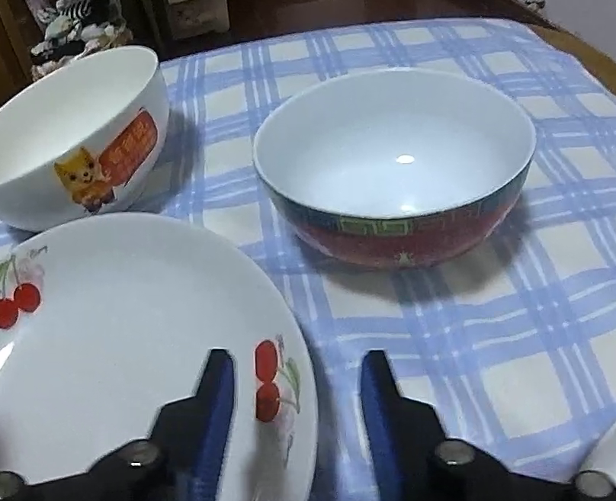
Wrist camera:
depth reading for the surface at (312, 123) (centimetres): 21.3
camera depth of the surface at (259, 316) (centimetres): 16.2
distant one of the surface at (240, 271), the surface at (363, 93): surface at (363, 93)
